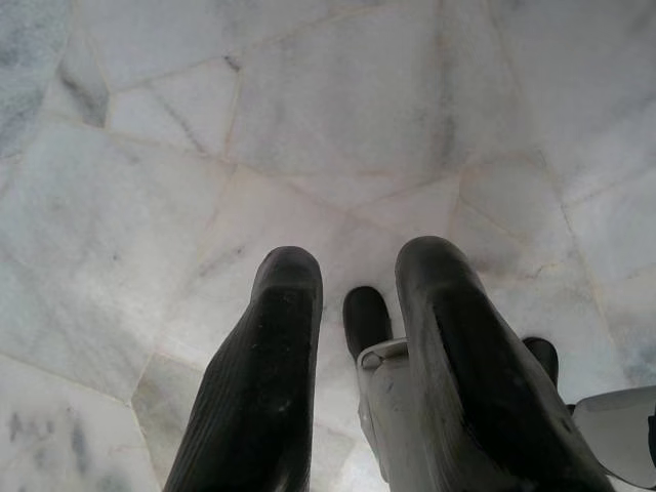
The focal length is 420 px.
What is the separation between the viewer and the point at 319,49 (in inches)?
26.22

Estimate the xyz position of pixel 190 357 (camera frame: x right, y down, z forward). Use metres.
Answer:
(-0.221, 0.173, 0.644)

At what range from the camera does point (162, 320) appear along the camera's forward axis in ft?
2.122

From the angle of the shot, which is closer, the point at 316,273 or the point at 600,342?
the point at 316,273

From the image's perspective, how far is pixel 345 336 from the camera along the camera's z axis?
648mm

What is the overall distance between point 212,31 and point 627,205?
729 millimetres

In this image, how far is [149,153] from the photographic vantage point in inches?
25.82

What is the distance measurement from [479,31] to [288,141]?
0.363m

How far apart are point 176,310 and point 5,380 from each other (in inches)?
11.14

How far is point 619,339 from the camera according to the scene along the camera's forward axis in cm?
65.7

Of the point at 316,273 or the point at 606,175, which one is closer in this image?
the point at 316,273

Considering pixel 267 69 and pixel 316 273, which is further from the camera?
pixel 267 69

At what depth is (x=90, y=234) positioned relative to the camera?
651mm

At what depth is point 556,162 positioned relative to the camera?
67.0cm

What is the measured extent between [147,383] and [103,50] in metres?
0.534

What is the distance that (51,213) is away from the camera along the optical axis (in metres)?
0.652

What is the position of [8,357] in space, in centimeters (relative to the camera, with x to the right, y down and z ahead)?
(-50.1, 17.2, 63.9)

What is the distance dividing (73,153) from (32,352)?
317mm

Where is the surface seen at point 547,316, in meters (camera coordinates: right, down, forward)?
(0.341, 0.111, 0.654)

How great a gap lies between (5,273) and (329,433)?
1.854 feet

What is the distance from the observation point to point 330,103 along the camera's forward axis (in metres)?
0.663
